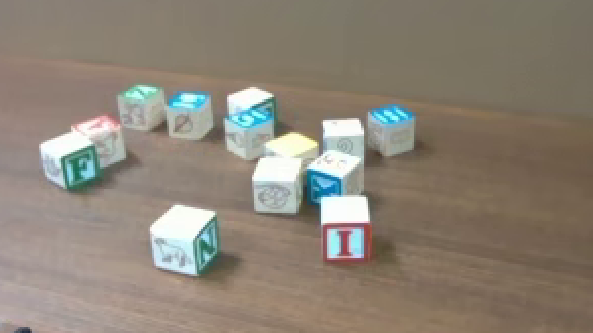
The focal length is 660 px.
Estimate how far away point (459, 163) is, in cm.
53.0
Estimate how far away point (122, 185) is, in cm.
50.0
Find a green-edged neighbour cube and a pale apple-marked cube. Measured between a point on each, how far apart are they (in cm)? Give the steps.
Green-edged neighbour cube: pixel (68, 153), depth ≈ 48.8 cm
Pale apple-marked cube: pixel (279, 175), depth ≈ 45.6 cm
Gap in the image plane ≈ 16.2 cm
Depth gap = 48.8 - 45.6 = 3.2 cm
Total distance = √(gap in the image plane² + depth gap²) = √(16.2² + 3.2²) = 16.5 cm
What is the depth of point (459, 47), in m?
0.615
